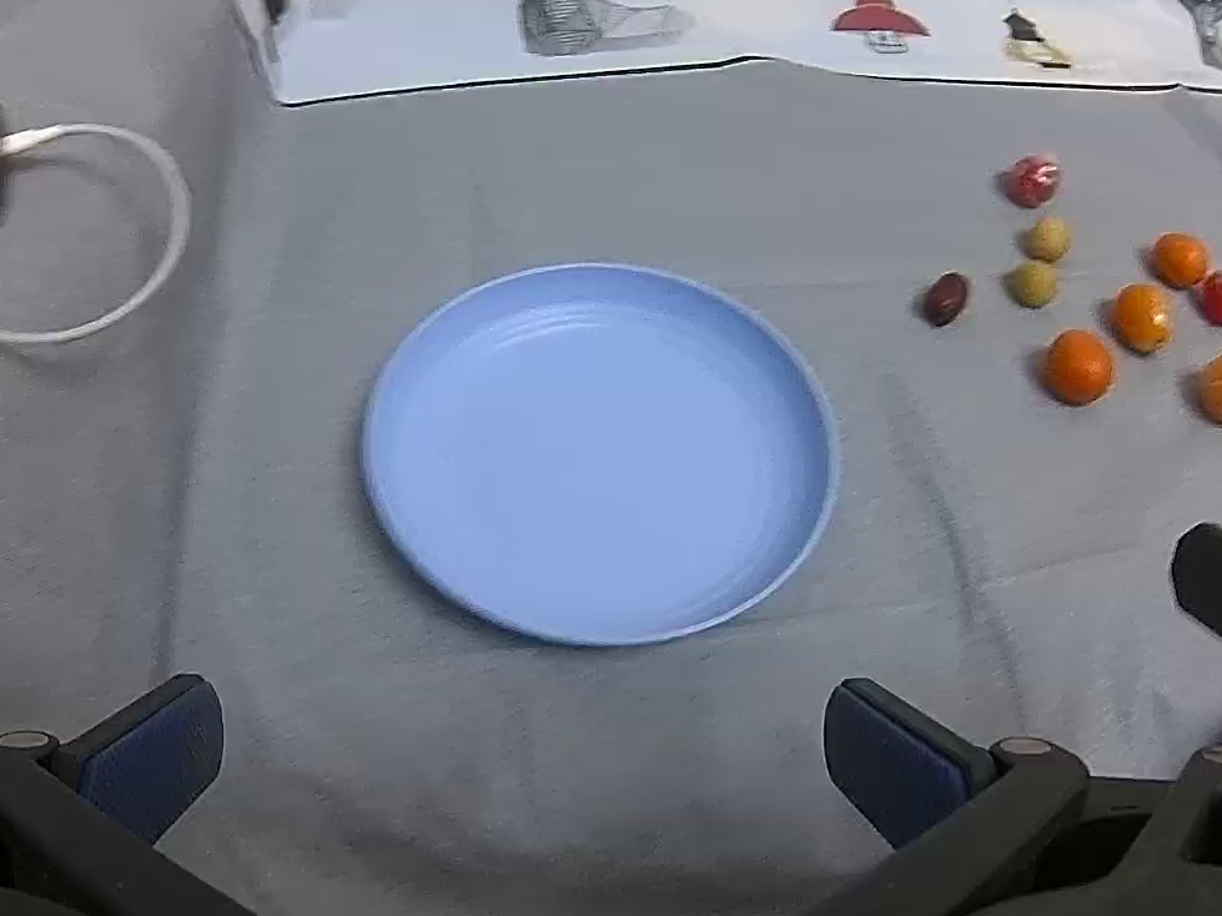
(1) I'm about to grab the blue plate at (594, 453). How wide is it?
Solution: 20.3 centimetres
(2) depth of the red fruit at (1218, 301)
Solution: 45.3 centimetres
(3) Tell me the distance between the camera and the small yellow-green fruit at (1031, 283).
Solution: 46.2 centimetres
